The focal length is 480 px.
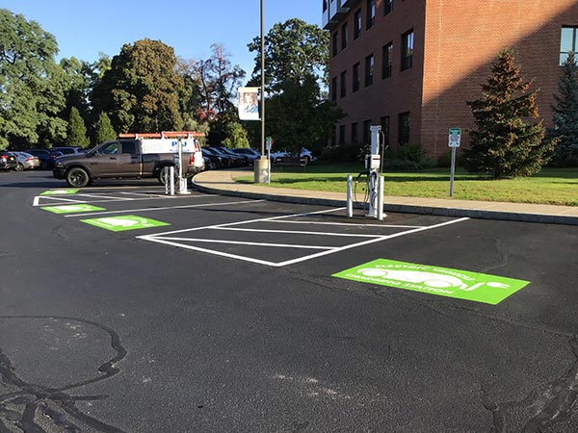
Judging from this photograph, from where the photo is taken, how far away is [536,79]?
25.3m

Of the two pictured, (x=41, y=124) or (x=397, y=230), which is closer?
(x=397, y=230)

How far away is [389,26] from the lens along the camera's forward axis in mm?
28703

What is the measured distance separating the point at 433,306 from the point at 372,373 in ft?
5.42

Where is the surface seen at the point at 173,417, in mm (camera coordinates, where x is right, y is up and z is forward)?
(-689, -1202, 2893)

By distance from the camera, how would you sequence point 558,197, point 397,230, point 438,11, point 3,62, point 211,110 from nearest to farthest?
point 397,230
point 558,197
point 438,11
point 3,62
point 211,110

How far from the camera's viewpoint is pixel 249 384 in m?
3.28

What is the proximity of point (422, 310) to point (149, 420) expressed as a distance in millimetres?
2828

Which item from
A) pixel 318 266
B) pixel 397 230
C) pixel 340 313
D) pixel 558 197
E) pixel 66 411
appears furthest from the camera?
pixel 558 197

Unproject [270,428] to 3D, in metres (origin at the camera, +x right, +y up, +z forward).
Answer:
(-0.11, -1.21, 2.76)

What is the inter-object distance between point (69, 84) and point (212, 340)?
58.9 m

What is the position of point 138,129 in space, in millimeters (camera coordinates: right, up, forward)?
(-16693, 9653, 53531)

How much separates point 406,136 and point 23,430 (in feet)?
86.5

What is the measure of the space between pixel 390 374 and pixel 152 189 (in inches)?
672

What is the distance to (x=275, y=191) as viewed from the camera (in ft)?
53.7

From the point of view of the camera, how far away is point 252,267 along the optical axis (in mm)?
6496

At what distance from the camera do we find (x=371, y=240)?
832cm

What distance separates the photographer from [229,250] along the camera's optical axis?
7512 millimetres

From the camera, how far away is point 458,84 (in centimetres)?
2512

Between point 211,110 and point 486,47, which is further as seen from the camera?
point 211,110

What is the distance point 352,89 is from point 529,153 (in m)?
20.8

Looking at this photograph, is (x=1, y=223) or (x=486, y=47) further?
(x=486, y=47)

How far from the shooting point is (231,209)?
1279 cm
